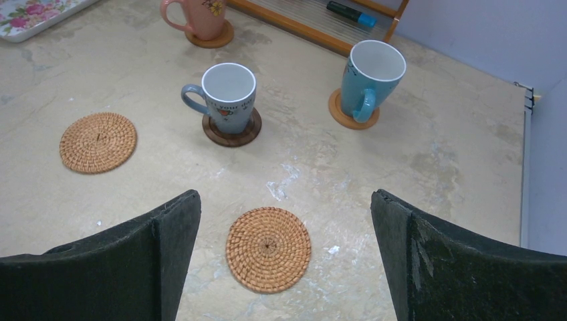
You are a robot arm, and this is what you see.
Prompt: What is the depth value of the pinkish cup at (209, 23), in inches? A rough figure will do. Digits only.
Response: 19

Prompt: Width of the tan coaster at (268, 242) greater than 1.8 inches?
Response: yes

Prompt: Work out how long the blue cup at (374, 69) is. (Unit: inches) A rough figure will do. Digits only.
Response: 5

